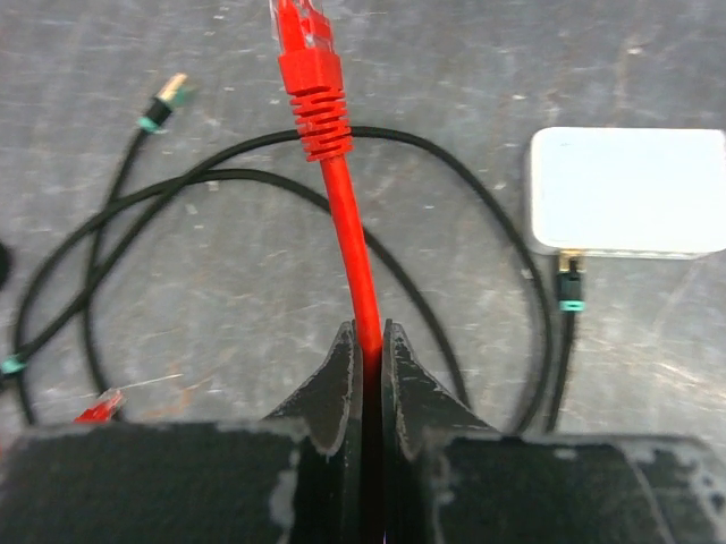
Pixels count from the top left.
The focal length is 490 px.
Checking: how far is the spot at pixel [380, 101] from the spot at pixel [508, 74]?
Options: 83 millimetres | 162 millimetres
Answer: 83 millimetres
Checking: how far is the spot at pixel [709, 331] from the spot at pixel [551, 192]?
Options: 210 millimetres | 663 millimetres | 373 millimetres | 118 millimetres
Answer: 118 millimetres
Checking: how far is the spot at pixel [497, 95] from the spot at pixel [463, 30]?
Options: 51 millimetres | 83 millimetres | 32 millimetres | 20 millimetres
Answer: 51 millimetres
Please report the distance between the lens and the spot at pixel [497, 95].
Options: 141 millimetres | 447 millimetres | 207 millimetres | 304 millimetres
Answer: 304 millimetres
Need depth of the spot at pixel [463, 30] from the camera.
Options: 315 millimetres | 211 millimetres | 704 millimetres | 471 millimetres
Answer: 315 millimetres
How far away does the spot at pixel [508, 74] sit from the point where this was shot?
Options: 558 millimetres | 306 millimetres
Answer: 306 millimetres
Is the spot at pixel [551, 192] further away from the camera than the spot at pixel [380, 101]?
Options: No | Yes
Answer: No
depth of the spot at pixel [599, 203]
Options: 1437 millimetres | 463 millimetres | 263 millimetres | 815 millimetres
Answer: 263 millimetres
